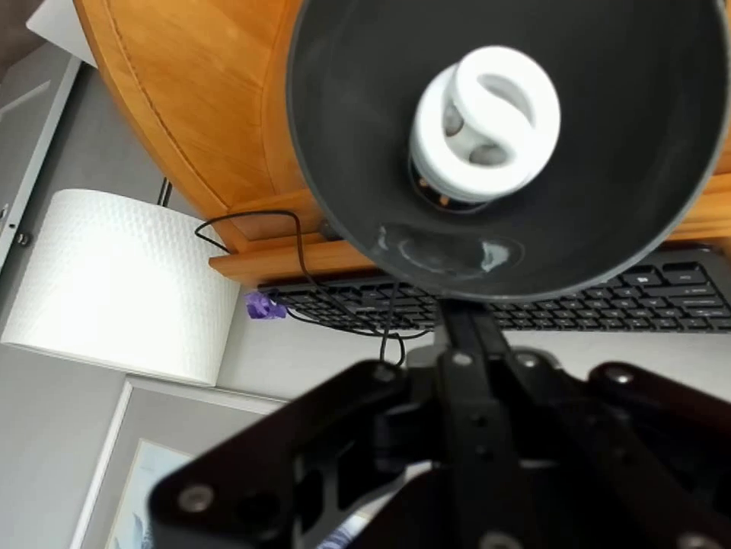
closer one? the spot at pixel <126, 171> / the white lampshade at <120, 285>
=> I'd say the white lampshade at <120, 285>.
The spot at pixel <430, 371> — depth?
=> The spot at pixel <430, 371> sits about 13.3 cm away.
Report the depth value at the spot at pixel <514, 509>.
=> 7.4 cm or so.
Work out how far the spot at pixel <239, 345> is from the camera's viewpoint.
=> The camera is 97.8 cm from the spot at pixel <239, 345>.
